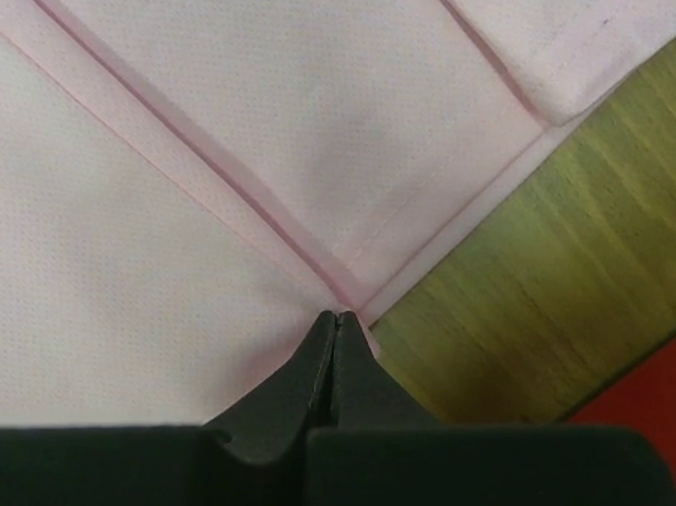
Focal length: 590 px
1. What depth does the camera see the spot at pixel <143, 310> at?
Roughly 16.5 cm.
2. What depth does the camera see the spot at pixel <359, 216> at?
Roughly 15.7 cm.
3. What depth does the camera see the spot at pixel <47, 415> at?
Roughly 17.6 cm.
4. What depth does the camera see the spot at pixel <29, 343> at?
Roughly 16.8 cm.
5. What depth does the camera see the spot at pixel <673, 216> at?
Roughly 16.1 cm.
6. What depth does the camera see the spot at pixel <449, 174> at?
Roughly 15.3 cm.
